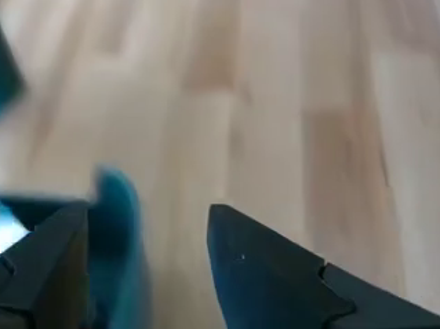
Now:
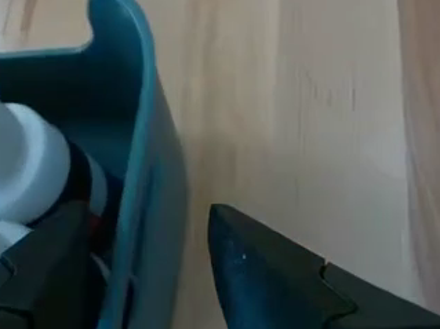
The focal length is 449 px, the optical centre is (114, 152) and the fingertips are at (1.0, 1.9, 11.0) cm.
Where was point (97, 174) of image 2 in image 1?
[90, 296]
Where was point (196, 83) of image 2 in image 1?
[164, 233]
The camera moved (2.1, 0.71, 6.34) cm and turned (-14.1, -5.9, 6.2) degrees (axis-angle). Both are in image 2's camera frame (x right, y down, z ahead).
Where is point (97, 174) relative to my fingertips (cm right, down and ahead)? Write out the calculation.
Same point in image 1: (90, 296)
Lens distortion: small
Corrected for the turn = (90, 296) rotated by (14.1, 5.9, -6.2) degrees = (146, 180)
Disparity in x = 146 - 97 = 49 px
Pixels from centre = 146 - 114 = 32 px
Depth = (focal length * move right - pixels from centre * move ahead) / disparity = (449 * 2.1 - 32 * 6.34) / 49 = (942.9 - 202.88) / 49 = 740.02 / 49 = 15.1 cm
Right of the camera = (x - centre x) * depth / focal length = (97 - 114) * 15.1 / 449 = -0.6 cm
Down from the camera = (y - centre y) * depth / focal length = (174 - 152) * 15.1 / 449 = 0.7 cm
Offset = (right, down, depth) - fingertips = (-0.6, 0.7, 15.1) - (1.0, 1.9, 11.0) = (-1.6, -1.2, 4.1) cm
Between the fingers? no
